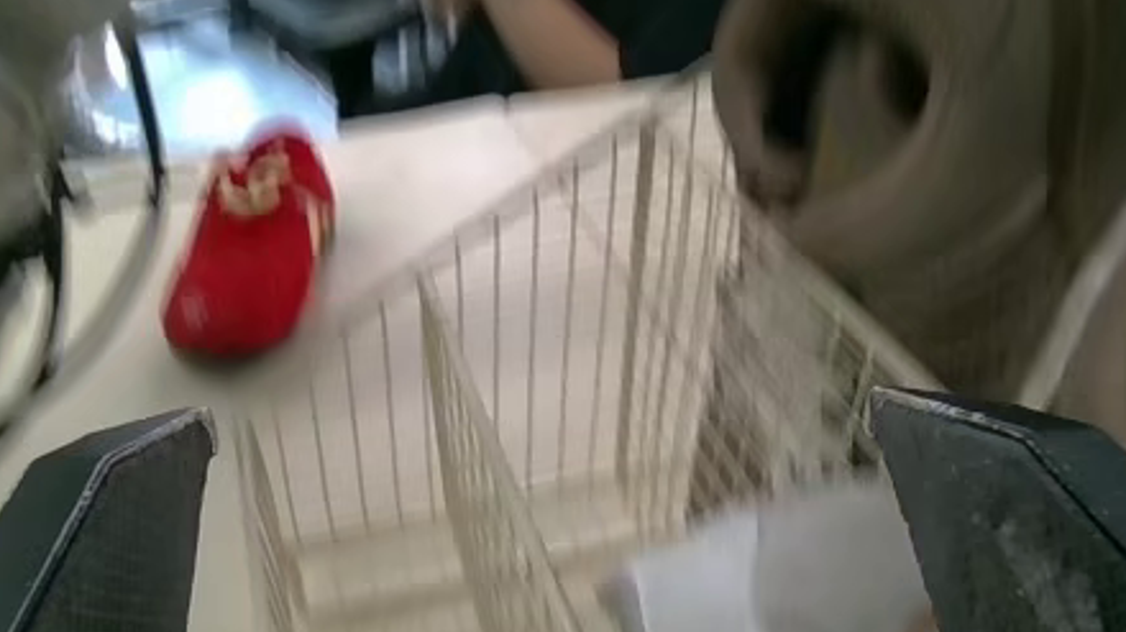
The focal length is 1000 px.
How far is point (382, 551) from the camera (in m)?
0.414
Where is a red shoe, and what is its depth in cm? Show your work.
Position in the image: (236, 300)
Endpoints: (198, 227), (316, 269)
Size in the image = √((316 − 198)² + (269 − 227)²) = 125 px
Real size ≈ 6.8 cm
Distance from the camera = focal length × real size ÷ size in the image = 1000 × 6.8 ÷ 125 = 54.4 cm
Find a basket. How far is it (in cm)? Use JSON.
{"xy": [397, 513], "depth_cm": 42.8}
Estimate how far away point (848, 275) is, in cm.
21.5
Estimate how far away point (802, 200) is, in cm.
22.5
